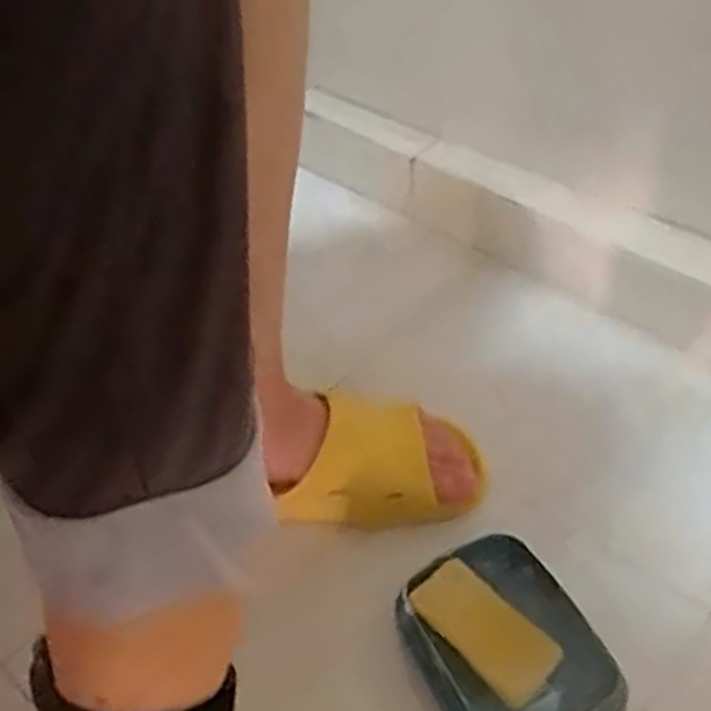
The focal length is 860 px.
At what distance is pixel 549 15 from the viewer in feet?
2.60

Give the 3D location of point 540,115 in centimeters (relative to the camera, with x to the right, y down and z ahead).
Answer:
(18.5, -24.1, 86.5)

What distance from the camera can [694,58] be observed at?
751 millimetres

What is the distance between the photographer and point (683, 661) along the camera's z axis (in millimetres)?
566

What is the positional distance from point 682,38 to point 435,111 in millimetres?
264

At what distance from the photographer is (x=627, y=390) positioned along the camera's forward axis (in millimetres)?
773

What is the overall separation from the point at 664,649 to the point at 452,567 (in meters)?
0.16

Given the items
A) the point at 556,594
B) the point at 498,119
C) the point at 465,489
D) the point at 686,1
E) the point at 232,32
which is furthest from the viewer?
the point at 498,119

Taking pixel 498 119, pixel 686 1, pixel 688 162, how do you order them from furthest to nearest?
pixel 498 119, pixel 688 162, pixel 686 1

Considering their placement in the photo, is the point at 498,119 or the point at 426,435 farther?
the point at 498,119

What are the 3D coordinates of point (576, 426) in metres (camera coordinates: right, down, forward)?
(0.195, 0.062, 0.759)

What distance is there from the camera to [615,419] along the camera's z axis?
75.6cm

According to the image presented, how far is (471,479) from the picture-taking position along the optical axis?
0.63 m

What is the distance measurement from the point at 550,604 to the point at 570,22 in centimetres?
53.1

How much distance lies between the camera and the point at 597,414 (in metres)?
0.76

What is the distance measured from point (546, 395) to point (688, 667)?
0.28 meters

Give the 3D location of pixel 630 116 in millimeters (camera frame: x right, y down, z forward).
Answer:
(259, -226, 815)

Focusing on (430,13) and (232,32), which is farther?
(430,13)

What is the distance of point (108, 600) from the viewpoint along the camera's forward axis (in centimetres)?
28.0

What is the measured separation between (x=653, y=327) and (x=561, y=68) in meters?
0.26

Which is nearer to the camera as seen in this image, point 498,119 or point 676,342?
point 676,342

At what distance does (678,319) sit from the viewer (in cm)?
80.8

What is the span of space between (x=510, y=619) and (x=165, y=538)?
30.6 cm
